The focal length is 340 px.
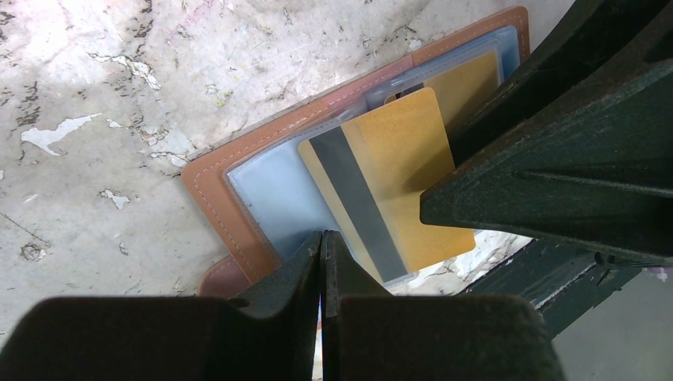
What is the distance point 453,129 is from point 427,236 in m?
0.05

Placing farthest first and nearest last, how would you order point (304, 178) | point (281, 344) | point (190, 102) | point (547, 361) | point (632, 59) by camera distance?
point (304, 178) → point (190, 102) → point (632, 59) → point (281, 344) → point (547, 361)

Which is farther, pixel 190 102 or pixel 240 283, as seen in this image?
pixel 240 283

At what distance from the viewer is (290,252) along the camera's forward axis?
14.3cm

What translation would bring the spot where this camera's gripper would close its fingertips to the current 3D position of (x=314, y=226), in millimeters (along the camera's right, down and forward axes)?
(-3, -5, -5)

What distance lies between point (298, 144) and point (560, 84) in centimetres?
9.4

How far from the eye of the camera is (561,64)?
0.11 meters

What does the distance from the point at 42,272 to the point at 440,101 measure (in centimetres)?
15.7

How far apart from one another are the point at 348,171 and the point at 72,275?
10.4cm

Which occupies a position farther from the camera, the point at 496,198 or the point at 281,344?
the point at 496,198

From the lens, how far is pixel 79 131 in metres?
0.10

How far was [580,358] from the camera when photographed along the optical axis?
0.33 metres

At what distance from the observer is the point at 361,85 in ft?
0.44

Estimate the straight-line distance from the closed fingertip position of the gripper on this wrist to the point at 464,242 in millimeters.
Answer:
67

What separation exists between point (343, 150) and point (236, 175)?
0.132 ft

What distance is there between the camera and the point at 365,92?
135 mm

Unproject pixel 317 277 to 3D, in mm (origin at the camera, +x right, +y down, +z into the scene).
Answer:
(-8, 28, 118)

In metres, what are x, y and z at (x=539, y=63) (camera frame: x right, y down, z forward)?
(0.068, -0.045, 0.117)

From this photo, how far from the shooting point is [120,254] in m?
0.12

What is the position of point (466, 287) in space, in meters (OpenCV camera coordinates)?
(0.081, 0.059, 0.220)

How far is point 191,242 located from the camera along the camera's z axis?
0.13 m

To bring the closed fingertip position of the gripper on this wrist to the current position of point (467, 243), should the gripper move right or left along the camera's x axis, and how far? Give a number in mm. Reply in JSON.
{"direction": "right", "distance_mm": 68}

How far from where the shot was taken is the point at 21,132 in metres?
0.10

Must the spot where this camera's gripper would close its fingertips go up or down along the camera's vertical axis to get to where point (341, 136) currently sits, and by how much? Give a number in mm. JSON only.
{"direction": "up", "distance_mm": 40}

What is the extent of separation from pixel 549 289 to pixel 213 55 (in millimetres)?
279

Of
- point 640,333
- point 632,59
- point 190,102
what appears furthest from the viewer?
point 640,333

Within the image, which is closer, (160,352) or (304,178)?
(160,352)
